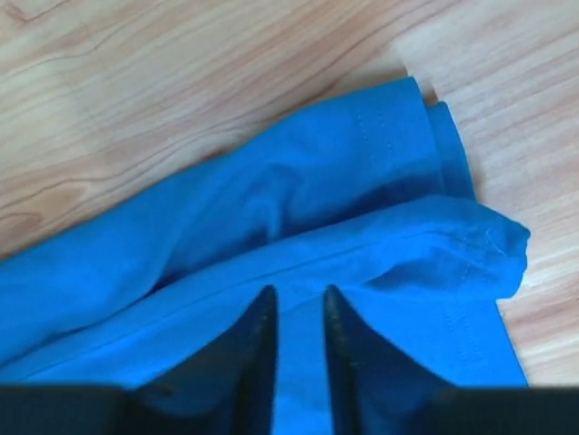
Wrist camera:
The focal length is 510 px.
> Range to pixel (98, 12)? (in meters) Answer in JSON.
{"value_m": 0.175}
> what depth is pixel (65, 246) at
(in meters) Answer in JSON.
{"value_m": 0.205}
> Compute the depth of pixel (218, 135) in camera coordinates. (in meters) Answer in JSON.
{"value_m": 0.187}
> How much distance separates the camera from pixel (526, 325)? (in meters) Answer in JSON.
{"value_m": 0.201}
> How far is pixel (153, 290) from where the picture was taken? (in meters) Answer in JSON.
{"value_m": 0.201}
